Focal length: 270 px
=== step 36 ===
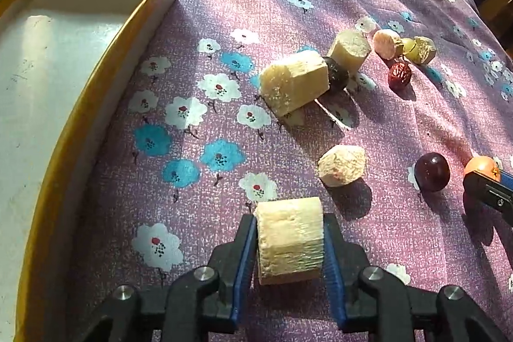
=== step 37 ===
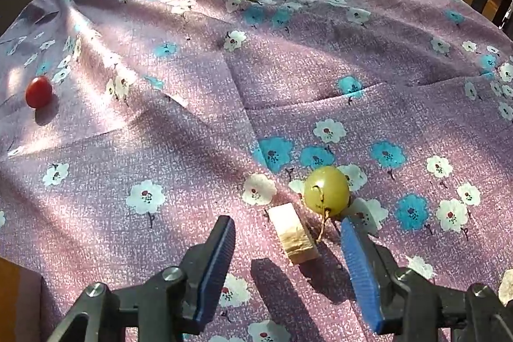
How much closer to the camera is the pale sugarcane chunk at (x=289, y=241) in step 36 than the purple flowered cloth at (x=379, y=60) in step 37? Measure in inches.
4.6
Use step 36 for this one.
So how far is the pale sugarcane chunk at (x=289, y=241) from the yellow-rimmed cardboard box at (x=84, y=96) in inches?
4.1
